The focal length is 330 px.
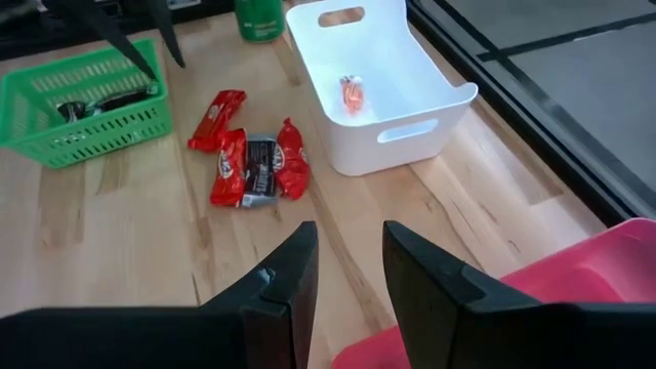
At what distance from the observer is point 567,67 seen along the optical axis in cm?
171.9

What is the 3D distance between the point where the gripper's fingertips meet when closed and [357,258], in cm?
18.5

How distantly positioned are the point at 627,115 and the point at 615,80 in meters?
0.247

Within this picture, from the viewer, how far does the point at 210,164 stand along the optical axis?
1.136 ft

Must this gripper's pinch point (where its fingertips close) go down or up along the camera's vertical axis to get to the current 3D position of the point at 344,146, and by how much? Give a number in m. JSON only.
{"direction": "up", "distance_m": 0.049}

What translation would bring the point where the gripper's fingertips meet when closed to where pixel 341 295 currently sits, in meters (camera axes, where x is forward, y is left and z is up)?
(0.160, -0.003, -0.074)

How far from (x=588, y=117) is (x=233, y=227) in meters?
1.805

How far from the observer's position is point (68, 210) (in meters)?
0.316

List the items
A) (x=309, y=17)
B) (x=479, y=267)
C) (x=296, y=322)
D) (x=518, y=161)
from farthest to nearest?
(x=309, y=17) → (x=518, y=161) → (x=479, y=267) → (x=296, y=322)

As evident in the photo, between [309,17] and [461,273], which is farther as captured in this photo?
[309,17]

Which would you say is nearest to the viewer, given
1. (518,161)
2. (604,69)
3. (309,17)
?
(518,161)

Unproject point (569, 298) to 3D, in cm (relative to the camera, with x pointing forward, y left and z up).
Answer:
(26.1, -19.3, -9.3)

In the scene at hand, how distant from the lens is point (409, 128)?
29.9 cm

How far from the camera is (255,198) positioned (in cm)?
31.1

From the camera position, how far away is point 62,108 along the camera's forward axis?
14.57 inches

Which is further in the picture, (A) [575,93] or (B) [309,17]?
(A) [575,93]

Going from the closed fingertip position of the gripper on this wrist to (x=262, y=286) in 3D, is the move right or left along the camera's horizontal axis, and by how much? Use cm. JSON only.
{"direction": "left", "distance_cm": 2.3}

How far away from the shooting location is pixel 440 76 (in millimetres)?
332

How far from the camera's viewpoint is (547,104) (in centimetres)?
156.8

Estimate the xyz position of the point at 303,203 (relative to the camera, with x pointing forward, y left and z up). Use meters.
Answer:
(0.318, 0.020, -0.021)

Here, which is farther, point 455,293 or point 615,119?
point 615,119

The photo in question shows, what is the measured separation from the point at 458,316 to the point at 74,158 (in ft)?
1.308

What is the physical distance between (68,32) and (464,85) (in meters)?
0.513

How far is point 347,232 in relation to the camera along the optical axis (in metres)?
0.301

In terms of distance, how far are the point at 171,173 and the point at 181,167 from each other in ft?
0.038

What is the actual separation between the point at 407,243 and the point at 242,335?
0.061m

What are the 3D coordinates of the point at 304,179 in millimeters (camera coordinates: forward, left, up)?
(319, 19, 1)
